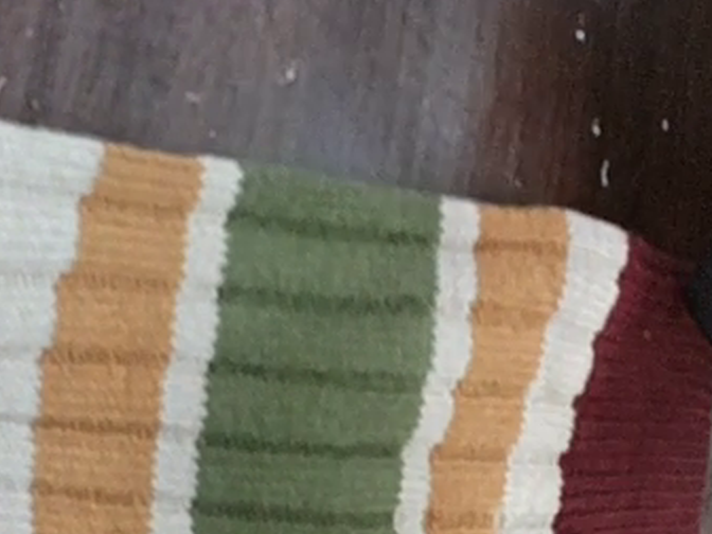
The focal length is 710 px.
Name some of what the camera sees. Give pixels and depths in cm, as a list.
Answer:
- sock (253,422): 9.9 cm

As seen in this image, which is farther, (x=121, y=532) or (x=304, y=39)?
(x=304, y=39)

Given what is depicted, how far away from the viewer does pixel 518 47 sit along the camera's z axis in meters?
0.132

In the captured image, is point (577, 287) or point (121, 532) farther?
point (577, 287)

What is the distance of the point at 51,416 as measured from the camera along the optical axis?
0.090 meters

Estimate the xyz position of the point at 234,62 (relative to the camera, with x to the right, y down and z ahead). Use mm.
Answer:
(-19, -33, 110)

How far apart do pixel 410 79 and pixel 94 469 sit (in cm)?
8.2

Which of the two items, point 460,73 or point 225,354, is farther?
point 460,73

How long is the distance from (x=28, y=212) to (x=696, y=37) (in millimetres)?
150

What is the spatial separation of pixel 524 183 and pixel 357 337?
47 mm

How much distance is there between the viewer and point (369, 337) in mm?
105

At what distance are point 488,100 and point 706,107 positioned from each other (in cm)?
6.3

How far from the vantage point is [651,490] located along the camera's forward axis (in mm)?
125

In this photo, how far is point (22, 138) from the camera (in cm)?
9.2

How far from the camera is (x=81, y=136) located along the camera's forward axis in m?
0.100

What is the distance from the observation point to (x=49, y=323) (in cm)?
9.1

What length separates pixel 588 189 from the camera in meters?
0.135

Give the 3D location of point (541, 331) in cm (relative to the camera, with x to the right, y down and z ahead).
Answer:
(3.0, 1.0, 11.3)
